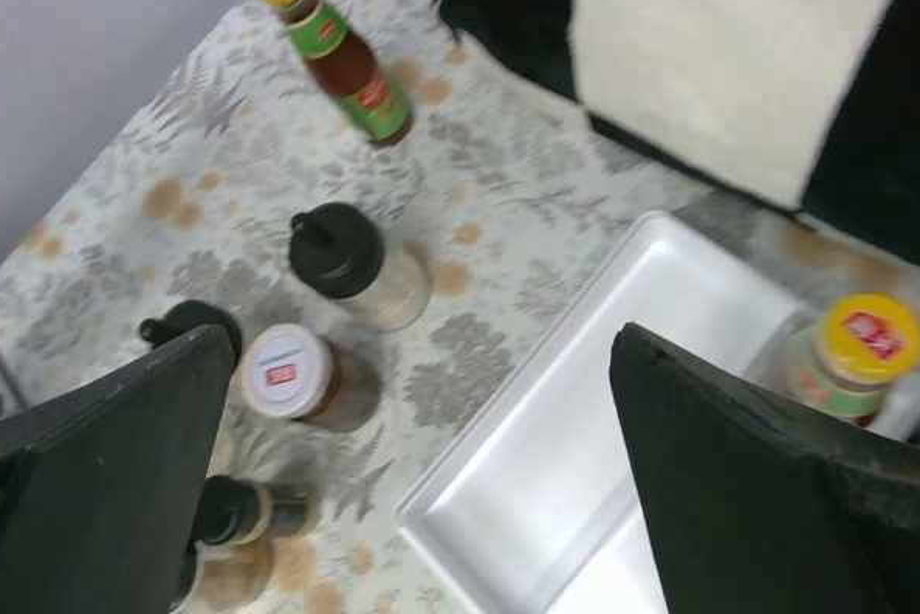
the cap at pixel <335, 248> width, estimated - 2.5 in
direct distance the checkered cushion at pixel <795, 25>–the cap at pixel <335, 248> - 11.0 in
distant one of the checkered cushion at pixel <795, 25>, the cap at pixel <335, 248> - The cap
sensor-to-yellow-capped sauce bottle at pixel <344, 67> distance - 19.3 in
